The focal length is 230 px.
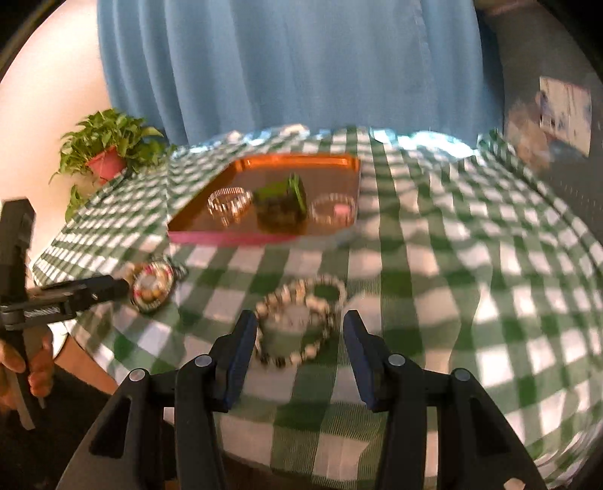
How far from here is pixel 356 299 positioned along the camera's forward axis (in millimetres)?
176

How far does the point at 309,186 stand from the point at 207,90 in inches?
21.33

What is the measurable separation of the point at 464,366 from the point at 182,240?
0.32 metres

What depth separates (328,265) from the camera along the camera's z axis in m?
0.21

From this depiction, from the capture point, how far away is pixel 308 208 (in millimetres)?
286

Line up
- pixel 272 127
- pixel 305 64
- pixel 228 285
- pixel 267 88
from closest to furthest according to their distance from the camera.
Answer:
pixel 228 285, pixel 305 64, pixel 267 88, pixel 272 127

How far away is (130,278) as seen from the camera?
227 mm

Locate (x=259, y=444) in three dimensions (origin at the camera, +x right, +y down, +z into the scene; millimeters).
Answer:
(-24, 111, 101)

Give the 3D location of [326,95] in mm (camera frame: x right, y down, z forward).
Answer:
(63, -381, 453)

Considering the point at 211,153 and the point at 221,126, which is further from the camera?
the point at 221,126

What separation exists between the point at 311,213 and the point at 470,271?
18.8 centimetres

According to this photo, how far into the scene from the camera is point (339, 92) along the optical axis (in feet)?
1.45

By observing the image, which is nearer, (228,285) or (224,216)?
(228,285)

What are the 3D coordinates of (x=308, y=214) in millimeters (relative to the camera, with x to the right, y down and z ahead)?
(9, -50, 278)

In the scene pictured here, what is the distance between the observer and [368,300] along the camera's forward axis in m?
0.17

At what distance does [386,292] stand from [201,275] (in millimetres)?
178

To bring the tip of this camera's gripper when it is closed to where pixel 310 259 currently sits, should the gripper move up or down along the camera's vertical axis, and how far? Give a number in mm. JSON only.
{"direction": "up", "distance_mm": 33}

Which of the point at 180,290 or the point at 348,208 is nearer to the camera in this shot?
the point at 180,290

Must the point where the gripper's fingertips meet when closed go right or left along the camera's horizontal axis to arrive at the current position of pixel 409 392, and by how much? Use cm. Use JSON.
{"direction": "right", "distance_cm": 3.2}

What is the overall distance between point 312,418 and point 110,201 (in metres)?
0.72

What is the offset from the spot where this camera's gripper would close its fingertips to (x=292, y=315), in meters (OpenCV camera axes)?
(-0.008, 0.010, 0.046)

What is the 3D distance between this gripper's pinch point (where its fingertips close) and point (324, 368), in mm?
42

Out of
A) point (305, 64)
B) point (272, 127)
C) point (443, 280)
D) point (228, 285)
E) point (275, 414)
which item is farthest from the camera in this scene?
point (272, 127)

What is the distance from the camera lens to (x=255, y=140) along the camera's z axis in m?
0.60

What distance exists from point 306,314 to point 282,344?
30 mm

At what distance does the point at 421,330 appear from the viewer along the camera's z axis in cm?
13.9

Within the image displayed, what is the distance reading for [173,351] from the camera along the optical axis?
15.9 centimetres
